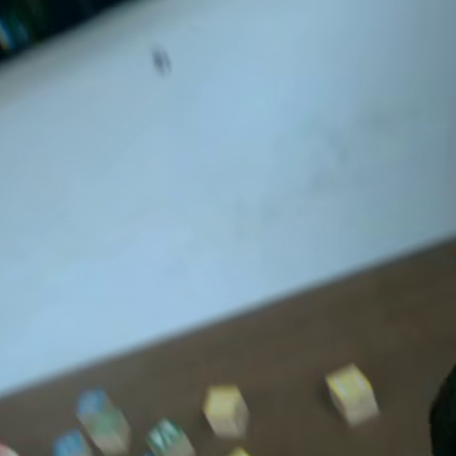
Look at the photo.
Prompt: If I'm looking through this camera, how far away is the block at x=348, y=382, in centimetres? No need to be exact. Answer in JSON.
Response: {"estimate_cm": 43}

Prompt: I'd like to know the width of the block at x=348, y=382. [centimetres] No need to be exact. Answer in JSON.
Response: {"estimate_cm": 3}

